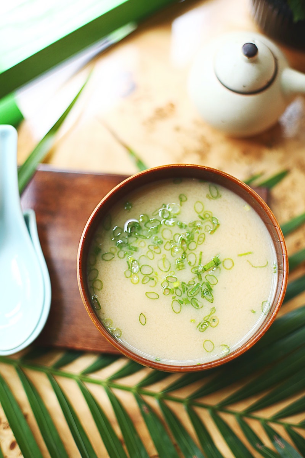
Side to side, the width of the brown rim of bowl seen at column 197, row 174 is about 12.1 cm.
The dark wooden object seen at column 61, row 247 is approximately 11.5 cm in width.
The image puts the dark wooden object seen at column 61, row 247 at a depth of 40.8 cm.
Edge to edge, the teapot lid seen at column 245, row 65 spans 4.0 cm.
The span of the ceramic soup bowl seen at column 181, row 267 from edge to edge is 12.3 cm.
